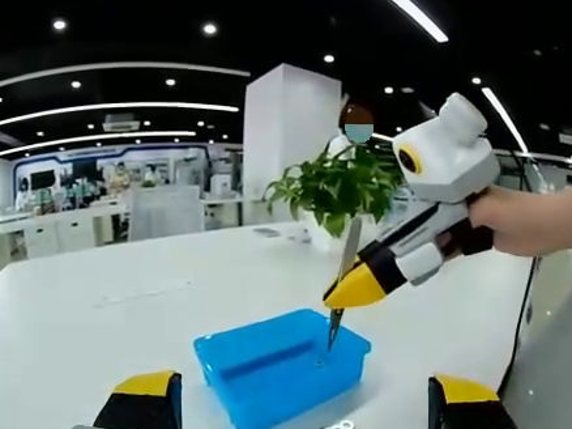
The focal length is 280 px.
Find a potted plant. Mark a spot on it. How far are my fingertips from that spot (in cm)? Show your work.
Where the fingertips would meet: pixel (316, 373), depth ≈ 11.6 cm
Potted plant: pixel (334, 187), depth ≈ 73.2 cm
Ahead = object depth − fingertip depth = 73.2 − 11.6 = 61.6 cm
Right of the fingertips ≈ 6.9 cm
Down from the fingertips ≈ -21.2 cm
Distance = √(ahead² + right² + down²) = √(61.6² + 6.9² + (-21.2)²) = 65.5 cm
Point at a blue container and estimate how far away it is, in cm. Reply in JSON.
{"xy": [270, 368], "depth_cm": 31.7}
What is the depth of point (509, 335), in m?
0.36
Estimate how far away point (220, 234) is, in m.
1.10
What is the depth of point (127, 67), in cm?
243.1
